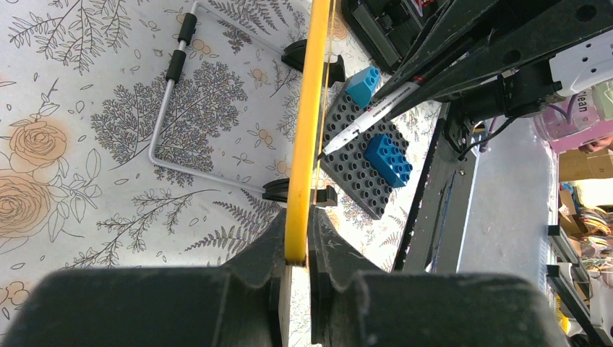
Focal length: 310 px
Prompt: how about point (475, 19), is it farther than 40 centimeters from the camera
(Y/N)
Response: N.

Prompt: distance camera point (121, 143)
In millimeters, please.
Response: 221 millimeters.

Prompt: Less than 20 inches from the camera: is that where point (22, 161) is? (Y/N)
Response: Y.

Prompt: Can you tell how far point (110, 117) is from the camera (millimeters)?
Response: 219 millimeters.

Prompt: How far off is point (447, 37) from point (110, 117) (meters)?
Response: 0.227 meters.

